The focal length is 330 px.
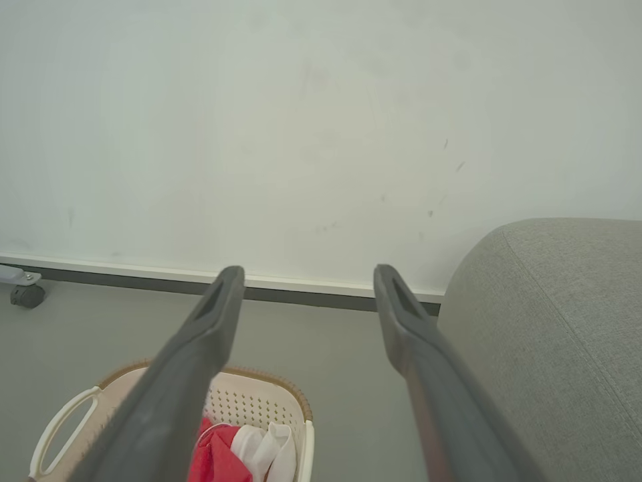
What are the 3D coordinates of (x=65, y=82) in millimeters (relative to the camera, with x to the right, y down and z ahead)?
(-444, -277, 566)

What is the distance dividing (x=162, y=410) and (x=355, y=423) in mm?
527

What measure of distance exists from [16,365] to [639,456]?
34.93 inches

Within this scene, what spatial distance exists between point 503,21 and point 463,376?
1.857 ft

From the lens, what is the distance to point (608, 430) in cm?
21.3

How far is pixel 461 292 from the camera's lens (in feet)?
1.526

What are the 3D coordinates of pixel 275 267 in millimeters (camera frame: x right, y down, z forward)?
(-99, 59, 711)

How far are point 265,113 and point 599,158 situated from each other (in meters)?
0.560

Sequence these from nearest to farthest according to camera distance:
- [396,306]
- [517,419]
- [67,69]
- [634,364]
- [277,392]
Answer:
[396,306]
[634,364]
[517,419]
[277,392]
[67,69]

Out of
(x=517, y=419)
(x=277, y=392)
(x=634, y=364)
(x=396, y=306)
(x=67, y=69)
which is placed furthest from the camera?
(x=67, y=69)

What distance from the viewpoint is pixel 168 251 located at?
2.369ft

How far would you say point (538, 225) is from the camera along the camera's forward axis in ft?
1.373

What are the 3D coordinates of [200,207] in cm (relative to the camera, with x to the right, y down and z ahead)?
(-24.2, -6.6, 65.9)

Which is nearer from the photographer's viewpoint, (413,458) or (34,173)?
(413,458)

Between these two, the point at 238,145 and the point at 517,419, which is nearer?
the point at 517,419

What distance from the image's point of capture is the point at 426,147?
0.557 meters

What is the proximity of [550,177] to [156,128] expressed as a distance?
692 millimetres

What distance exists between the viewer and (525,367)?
30.2cm

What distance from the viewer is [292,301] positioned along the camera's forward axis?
74.7cm

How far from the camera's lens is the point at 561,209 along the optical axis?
22.87 inches

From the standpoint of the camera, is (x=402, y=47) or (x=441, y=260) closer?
(x=402, y=47)

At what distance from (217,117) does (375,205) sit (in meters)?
0.318

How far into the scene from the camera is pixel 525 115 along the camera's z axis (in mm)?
517
